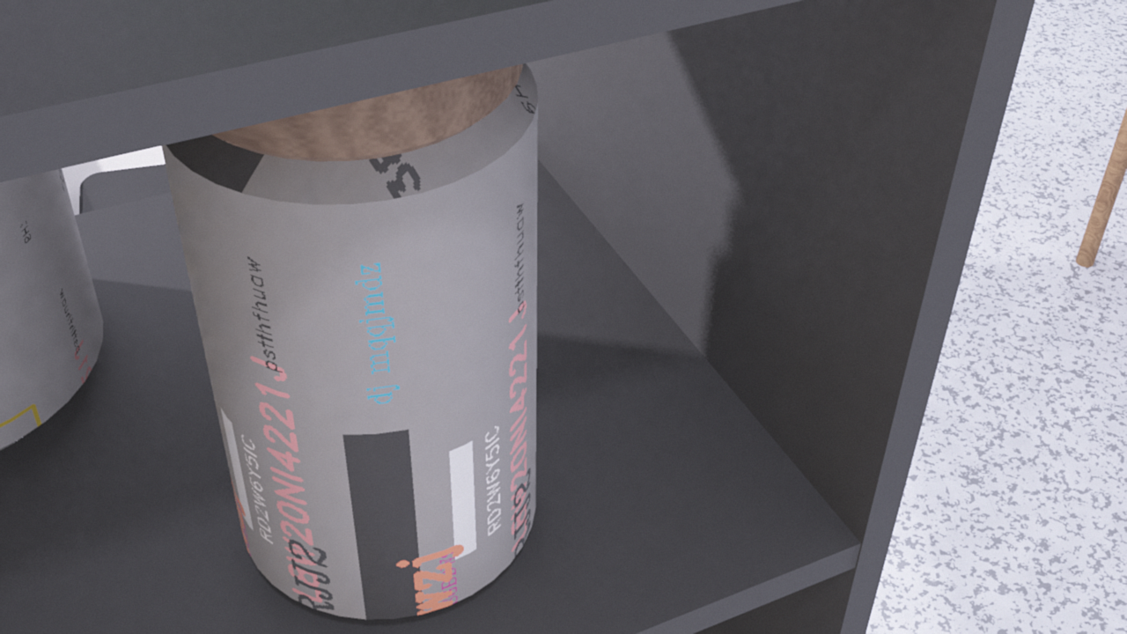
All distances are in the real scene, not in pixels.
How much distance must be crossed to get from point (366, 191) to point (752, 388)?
148 millimetres

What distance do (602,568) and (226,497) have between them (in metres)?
0.09

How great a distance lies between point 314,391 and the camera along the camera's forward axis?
0.24 metres

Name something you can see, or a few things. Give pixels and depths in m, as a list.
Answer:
- jar [373, 337]: 0.228 m

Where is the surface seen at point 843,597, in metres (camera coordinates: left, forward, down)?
(-0.067, 0.318, 0.067)

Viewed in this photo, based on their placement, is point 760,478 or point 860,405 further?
point 760,478

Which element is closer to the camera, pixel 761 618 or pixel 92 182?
pixel 761 618

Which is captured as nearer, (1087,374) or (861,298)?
(861,298)

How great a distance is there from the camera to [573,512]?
309mm

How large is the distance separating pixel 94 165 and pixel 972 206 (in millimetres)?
555

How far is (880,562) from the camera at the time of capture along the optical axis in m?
0.31

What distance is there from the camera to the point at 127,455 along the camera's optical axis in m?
0.32

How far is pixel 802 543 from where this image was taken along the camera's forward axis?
0.994 ft

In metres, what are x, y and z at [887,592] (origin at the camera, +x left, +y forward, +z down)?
(-0.389, 1.606, 0.330)

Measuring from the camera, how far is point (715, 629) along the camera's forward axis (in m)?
0.40

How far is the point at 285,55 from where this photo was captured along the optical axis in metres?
0.17

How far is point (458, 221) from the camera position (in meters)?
0.22

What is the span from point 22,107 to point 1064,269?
2.12m
